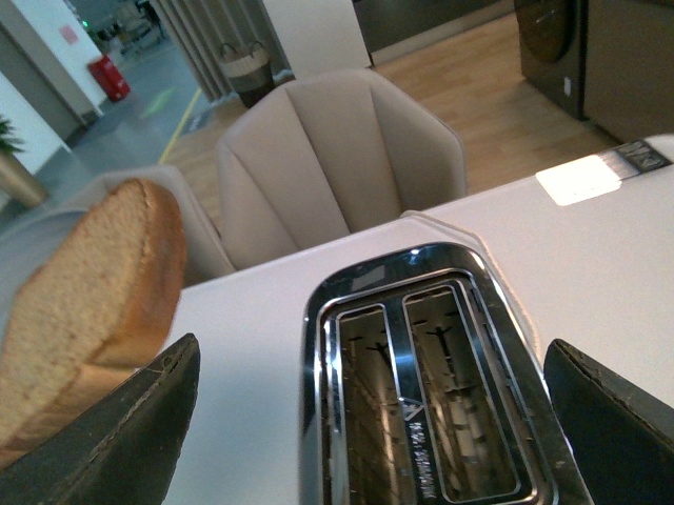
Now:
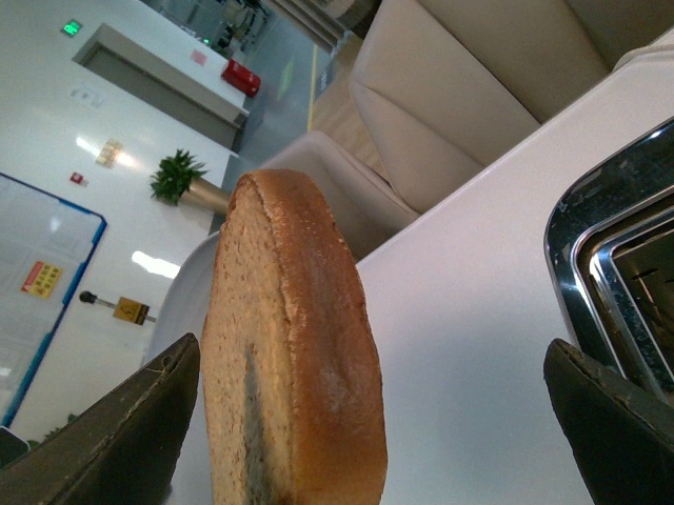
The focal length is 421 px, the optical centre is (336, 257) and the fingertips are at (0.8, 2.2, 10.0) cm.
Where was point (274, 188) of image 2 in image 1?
[154, 191]
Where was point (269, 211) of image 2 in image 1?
[149, 203]
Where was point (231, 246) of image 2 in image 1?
[101, 217]
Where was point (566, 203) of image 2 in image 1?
[327, 282]
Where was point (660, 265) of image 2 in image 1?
[364, 335]
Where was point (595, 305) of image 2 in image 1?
[320, 349]
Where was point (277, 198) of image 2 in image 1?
[155, 198]
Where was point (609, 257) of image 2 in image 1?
[336, 319]
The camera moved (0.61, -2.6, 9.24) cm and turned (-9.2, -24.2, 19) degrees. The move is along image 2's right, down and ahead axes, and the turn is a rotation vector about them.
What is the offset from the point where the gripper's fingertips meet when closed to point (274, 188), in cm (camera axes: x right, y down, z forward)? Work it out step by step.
In image 1: (154, 191)
Lens distortion: small
Without the rotation = (154, 191) rotated by (9.2, 24.2, -19) degrees = (316, 161)
Parallax in x = 316 - 274 = 42 px
Pixels from centre = 316 - 336 = -20 px
Depth = (focal length * move right - pixels from centre * move ahead) / parallax = (421 * 0.61 - (-20) * 9.24) / 42 = (256.81 - (-184.8)) / 42 = 441.61 / 42 = 10.5 cm
Right of the camera = (x - centre x) * depth / focal length = (274 - 336) * 10.5 / 421 = -1.5 cm
Down from the camera = (y - centre y) * depth / focal length = (188 - 257) * 10.5 / 421 = -1.7 cm
Offset = (right, down, depth) - fingertips = (-1.5, -1.7, 10.5) - (0.8, 2.2, 10.0) = (-2.3, -3.9, 0.5) cm
Is that point where the fingertips would close? no
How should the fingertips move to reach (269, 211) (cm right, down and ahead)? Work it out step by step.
In image 1: (149, 203)
Lens distortion: small
Without the rotation = (149, 203) rotated by (9.2, 24.2, -19) degrees = (316, 173)
Parallax in x = 316 - 269 = 47 px
Pixels from centre = 316 - 336 = -20 px
Depth = (focal length * move right - pixels from centre * move ahead) / parallax = (421 * 0.61 - (-20) * 9.24) / 47 = (256.81 - (-184.8)) / 47 = 441.61 / 47 = 9.4 cm
Right of the camera = (x - centre x) * depth / focal length = (269 - 336) * 9.4 / 421 = -1.5 cm
Down from the camera = (y - centre y) * depth / focal length = (211 - 257) * 9.4 / 421 = -1.0 cm
Offset = (right, down, depth) - fingertips = (-1.5, -1.0, 9.4) - (0.8, 2.2, 10.0) = (-2.3, -3.2, -0.6) cm
Is that point where the fingertips would close? no
